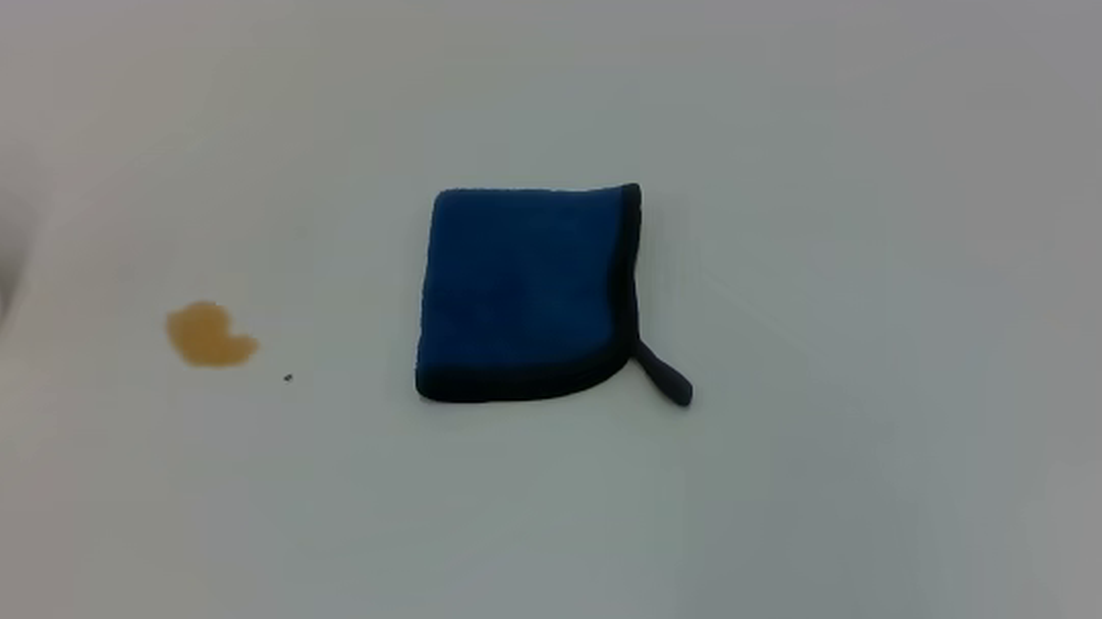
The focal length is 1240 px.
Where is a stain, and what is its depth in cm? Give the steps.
Pixel: (208, 336)
Opposite edges: (184, 361), (230, 315)
Size in pixels = √((230 - 184)² + (361 - 315)²) = 65 px
True size ≈ 3.3 cm
Distance from the camera = focal length × true size / size in pixels = 1240 × 3.3 / 65 = 63.0 cm
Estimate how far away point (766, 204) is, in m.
0.64
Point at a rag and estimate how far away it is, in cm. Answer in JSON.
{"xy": [530, 290], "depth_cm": 60.2}
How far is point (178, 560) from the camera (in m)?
0.55
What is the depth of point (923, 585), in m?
0.52
